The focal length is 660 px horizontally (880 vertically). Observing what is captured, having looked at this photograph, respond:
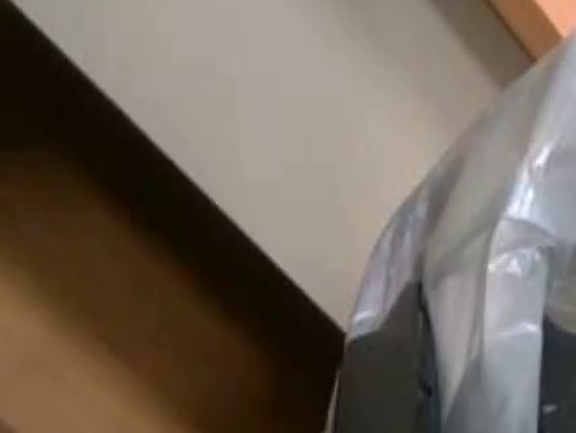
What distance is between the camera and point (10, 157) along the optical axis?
0.573 m

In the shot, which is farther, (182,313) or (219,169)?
(182,313)

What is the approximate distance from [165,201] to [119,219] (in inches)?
2.17

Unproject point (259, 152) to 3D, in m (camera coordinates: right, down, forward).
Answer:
(-0.012, -0.022, 0.317)

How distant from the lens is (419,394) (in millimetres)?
107

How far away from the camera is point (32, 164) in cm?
58.2

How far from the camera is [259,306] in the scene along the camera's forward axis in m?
0.650

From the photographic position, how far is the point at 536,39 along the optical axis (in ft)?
0.799

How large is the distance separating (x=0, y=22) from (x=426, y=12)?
0.437 m

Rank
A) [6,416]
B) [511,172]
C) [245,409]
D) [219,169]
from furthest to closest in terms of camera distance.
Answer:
[245,409] > [6,416] > [219,169] > [511,172]

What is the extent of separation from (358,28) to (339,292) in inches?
4.05

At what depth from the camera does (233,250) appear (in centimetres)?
67.4

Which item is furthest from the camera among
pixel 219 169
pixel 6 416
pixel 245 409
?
pixel 245 409

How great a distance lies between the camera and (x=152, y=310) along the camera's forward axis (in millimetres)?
571

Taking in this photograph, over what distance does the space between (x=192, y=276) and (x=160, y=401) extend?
0.373ft

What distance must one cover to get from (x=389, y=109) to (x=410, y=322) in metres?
0.175

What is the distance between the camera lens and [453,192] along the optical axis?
5.52 inches

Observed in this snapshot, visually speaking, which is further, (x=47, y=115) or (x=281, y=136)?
(x=47, y=115)

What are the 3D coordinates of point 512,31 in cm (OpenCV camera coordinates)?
(8.7, -5.4, 24.9)

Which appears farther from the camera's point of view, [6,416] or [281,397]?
[281,397]

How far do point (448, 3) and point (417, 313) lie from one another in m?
0.164

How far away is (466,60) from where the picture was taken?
271 millimetres

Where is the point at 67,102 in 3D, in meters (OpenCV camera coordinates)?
(-0.194, -0.074, 0.644)
